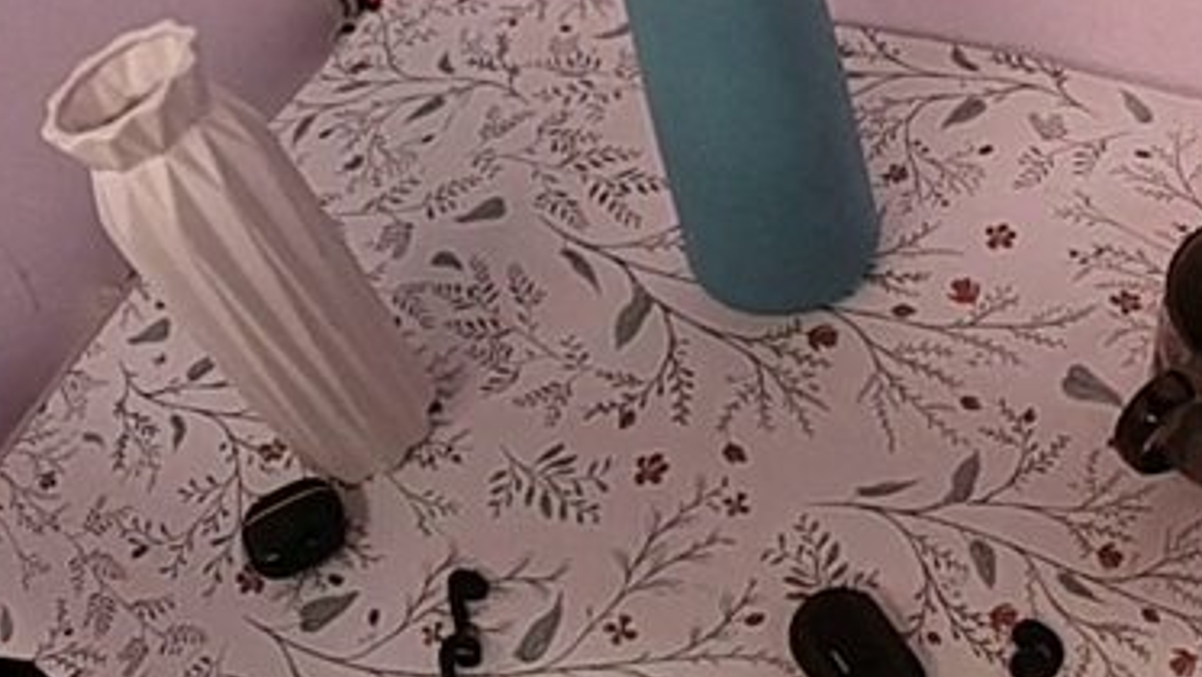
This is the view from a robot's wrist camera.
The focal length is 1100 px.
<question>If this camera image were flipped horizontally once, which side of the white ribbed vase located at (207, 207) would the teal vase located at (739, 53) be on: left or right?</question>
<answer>left</answer>
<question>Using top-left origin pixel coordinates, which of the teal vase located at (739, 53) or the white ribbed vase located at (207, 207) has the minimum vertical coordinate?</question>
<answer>the teal vase</answer>
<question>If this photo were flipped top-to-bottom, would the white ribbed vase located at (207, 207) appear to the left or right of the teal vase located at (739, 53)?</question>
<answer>left</answer>
